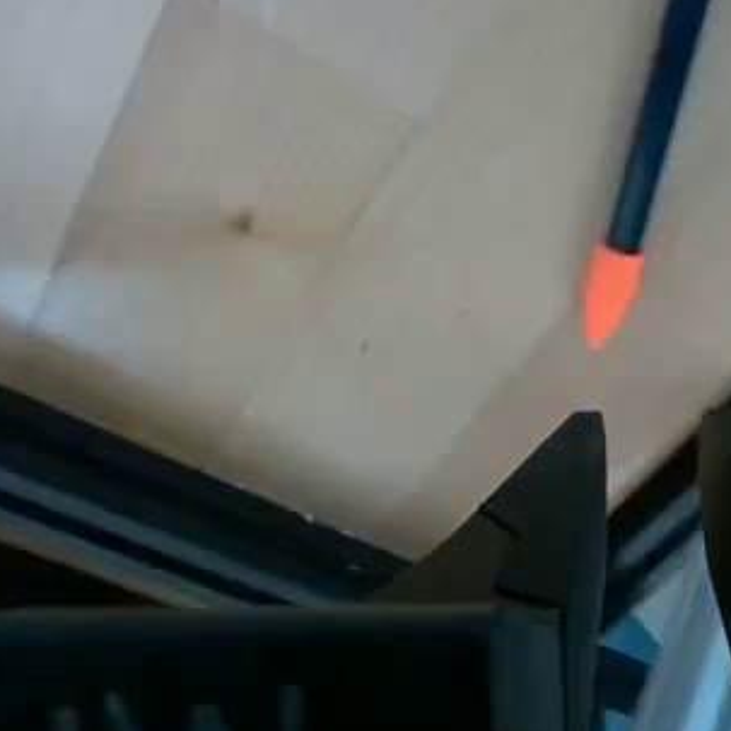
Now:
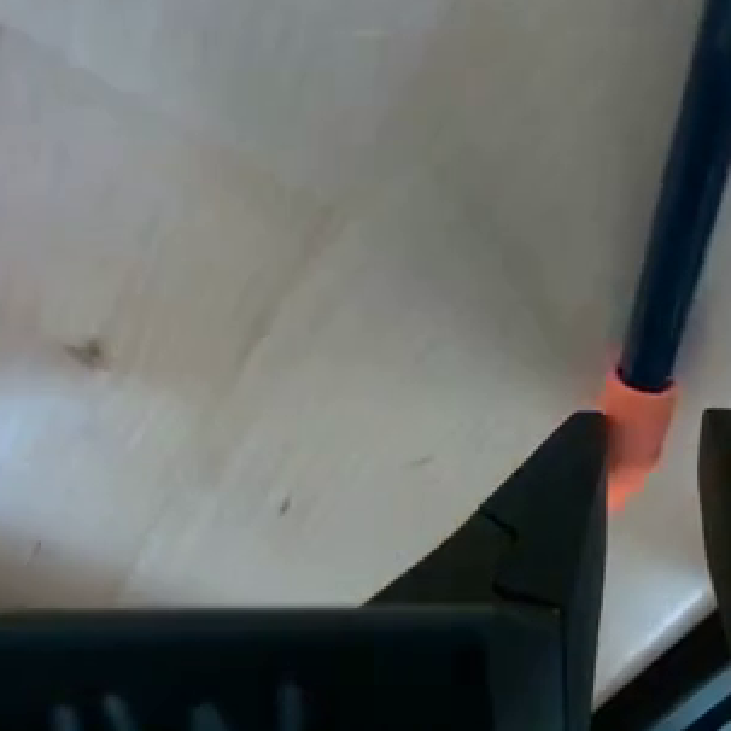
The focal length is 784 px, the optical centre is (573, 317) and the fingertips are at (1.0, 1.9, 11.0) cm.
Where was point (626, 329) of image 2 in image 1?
[611, 211]
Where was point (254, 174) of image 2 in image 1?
[367, 98]
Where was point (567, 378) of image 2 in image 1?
[568, 248]
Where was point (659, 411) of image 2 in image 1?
[634, 267]
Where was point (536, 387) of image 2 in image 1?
[546, 256]
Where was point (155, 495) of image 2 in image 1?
[272, 342]
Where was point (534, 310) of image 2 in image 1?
[547, 198]
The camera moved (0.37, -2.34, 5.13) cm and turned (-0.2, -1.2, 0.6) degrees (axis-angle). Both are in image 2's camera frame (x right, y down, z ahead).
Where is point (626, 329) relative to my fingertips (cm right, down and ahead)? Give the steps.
In image 1: (611, 211)
Lens distortion: small
Corrected for the turn = (611, 211) rotated by (0.2, 1.2, -0.6) degrees = (626, 208)
Parallax in y = 208 − 329 = -121 px
Pixels from centre = 208 − 317 = -109 px
Depth = (focal length × move down − pixels from centre × move ahead) ÷ parallax = (784 × (-2.34) − (-109) × 5.13) ÷ (-121) = (-1834.56 − (-559.17)) ÷ (-121) = -1275.39 ÷ (-121) = 10.5 cm
Right of the camera = (x − centre x) × depth ÷ focal length = (626 − 573) × 10.5 ÷ 784 = 0.7 cm
Down from the camera = (y − centre y) × depth ÷ focal length = (329 − 317) × 10.5 ÷ 784 = 0.2 cm
Offset = (right, down, depth) − fingertips = (0.7, 0.2, 10.5) − (1.0, 1.9, 11.0) = (-0.3, -1.7, -0.5) cm
Between the fingers? maybe
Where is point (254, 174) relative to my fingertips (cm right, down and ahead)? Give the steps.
In image 1: (367, 98)
Lens distortion: small
Corrected for the turn = (367, 98) rotated by (0.2, 1.2, -0.6) degrees = (382, 98)
Parallax in x = 382 − 254 = 128 px
Pixels from centre = 382 − 573 = -191 px
Depth = (focal length × move right − pixels from centre × move ahead) ÷ parallax = (784 × 0.37 − (-191) × 5.13) ÷ 128 = (290.08 − (-979.83)) ÷ 128 = 1269.91 ÷ 128 = 9.9 cm
Right of the camera = (x − centre x) × depth ÷ focal length = (254 − 573) × 9.9 ÷ 784 = -4.0 cm
Down from the camera = (y − centre y) × depth ÷ focal length = (174 − 317) × 9.9 ÷ 784 = -1.8 cm
Offset = (right, down, depth) − fingertips = (-4.0, -1.8, 9.9) − (1.0, 1.9, 11.0) = (-5.0, -3.7, -1.1) cm
Between the fingers? no
